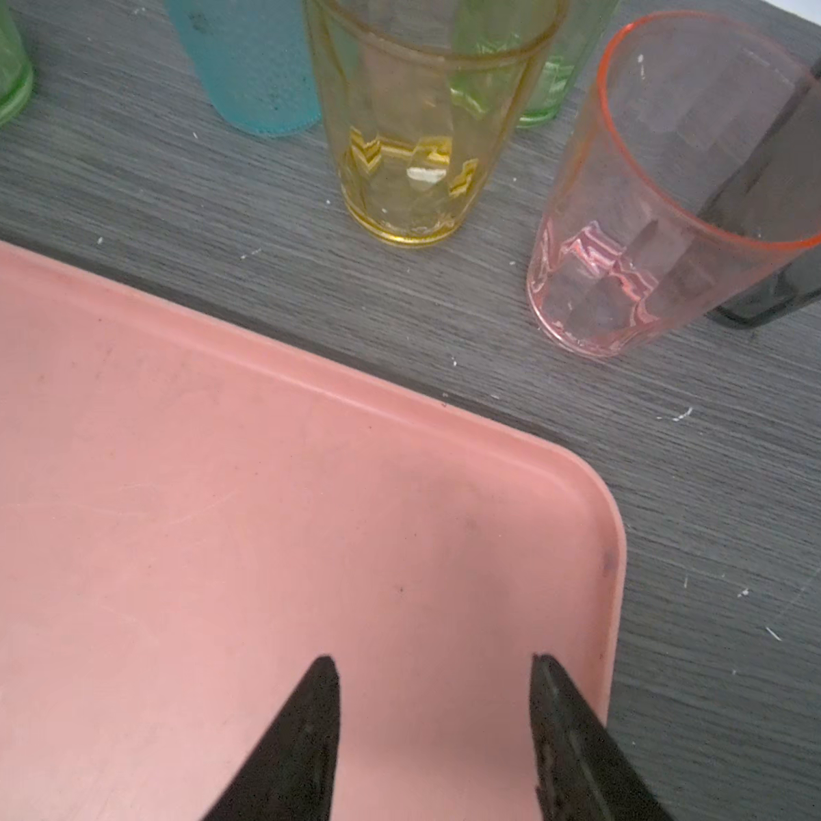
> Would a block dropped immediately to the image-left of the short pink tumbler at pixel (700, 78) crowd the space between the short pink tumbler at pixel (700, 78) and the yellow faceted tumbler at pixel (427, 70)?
yes
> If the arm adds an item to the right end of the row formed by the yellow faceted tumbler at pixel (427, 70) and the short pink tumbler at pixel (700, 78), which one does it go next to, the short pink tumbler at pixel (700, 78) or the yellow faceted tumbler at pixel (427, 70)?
the short pink tumbler
